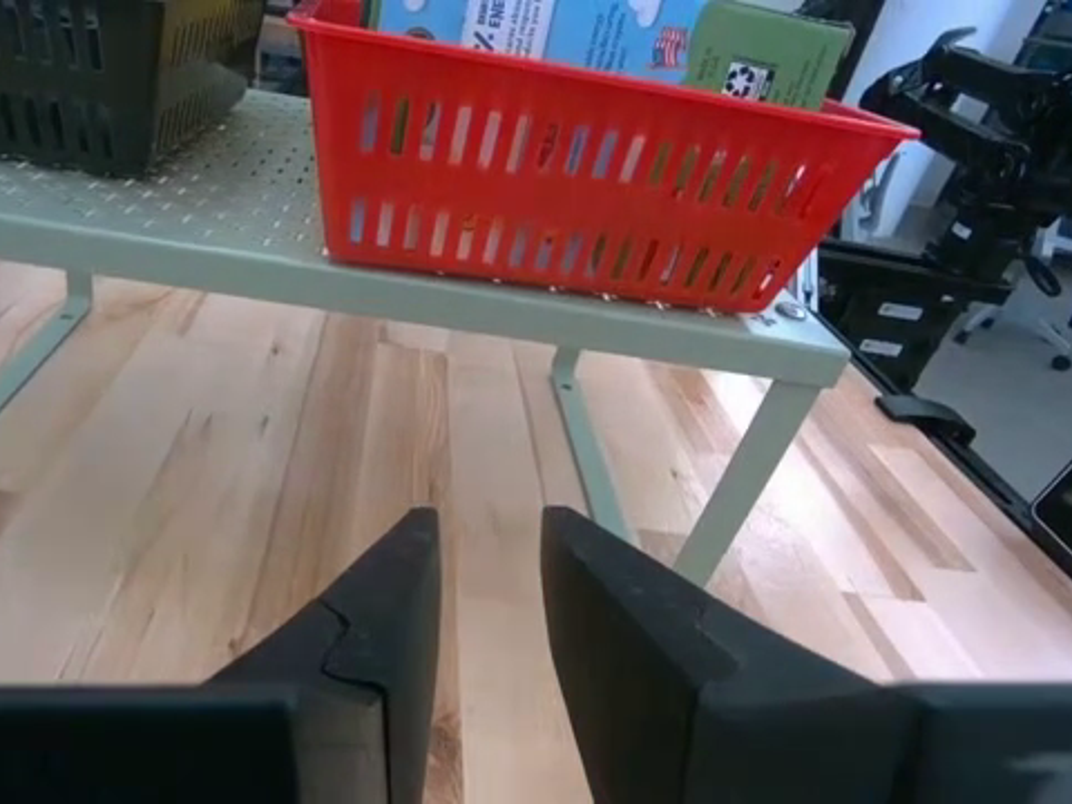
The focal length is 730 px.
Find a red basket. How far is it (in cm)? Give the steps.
Position in the image: (523, 170)
Edges: (315, 123), (824, 233)
Size in pixels = sqrt((824 - 315)**2 + (233 - 123)**2) = 521 px
Physical size ~ 13.4 cm
Depth = focal length * physical size / size in pixels = 730 * 13.4 / 521 = 18.8 cm
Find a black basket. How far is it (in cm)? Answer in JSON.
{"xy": [52, 81], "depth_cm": 20.4}
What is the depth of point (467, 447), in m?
0.374
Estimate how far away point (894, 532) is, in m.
0.375
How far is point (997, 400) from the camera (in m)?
2.767
